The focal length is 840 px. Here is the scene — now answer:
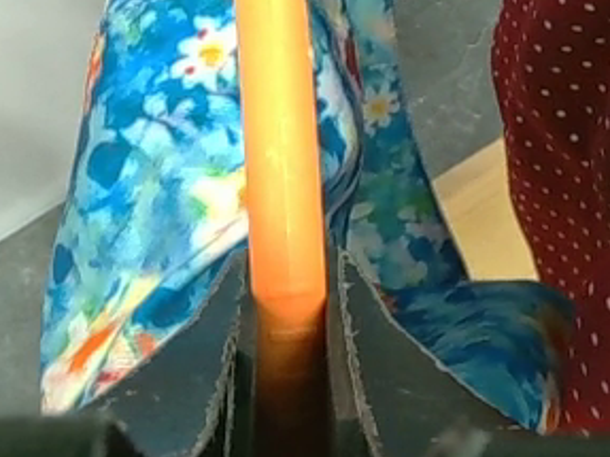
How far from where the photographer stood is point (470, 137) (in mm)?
630

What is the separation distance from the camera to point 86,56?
58.3 centimetres

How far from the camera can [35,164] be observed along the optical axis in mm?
639

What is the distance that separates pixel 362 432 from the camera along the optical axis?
0.247ft

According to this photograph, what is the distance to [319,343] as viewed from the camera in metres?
0.118

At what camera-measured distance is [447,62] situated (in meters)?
0.658

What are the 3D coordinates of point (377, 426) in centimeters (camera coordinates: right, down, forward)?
(0.7, 1.8, 7.7)

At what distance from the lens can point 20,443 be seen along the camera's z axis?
36 millimetres

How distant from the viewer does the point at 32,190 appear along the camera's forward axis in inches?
26.02

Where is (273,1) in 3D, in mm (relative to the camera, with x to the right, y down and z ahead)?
(-5, -36, 129)

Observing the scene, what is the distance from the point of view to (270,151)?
124 mm

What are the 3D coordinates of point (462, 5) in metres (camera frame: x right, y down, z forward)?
(0.130, -0.185, 0.677)
